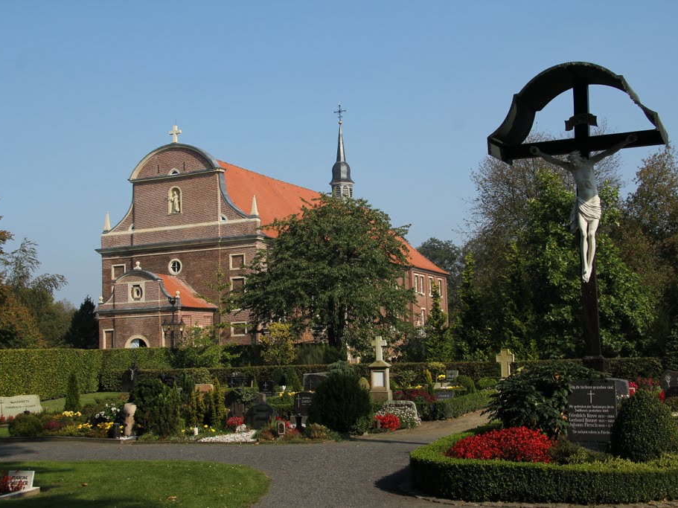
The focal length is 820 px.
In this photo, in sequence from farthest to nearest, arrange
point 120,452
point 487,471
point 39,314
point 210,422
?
point 39,314 > point 210,422 > point 120,452 > point 487,471

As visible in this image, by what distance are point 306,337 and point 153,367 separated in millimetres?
9507

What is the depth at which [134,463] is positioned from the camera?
15.2 meters

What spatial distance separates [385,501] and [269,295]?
2841 centimetres

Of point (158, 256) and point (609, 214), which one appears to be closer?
point (609, 214)

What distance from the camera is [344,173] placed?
229 feet

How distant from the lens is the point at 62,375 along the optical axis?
36.3 m

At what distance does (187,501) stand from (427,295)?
5864cm

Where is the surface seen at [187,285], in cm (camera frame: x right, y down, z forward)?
(-897, 186, 4877)

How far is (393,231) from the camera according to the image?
42.8 m

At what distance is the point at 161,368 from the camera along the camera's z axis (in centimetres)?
4121

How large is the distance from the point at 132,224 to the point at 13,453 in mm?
34272

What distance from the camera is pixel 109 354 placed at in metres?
41.1

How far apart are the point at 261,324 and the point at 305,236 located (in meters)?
6.29

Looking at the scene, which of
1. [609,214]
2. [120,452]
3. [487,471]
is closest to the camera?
[487,471]

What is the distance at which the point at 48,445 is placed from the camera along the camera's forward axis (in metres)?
19.3

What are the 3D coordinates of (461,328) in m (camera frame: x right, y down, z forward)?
(6.00, 3.66, 40.24)

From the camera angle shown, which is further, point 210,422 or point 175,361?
point 175,361

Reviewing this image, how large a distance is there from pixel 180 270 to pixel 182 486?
124ft

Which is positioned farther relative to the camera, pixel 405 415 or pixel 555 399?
pixel 405 415

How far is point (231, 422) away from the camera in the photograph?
20644mm

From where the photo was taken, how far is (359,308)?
38.6 metres

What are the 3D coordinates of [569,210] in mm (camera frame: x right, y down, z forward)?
(10312, -1963, 36501)
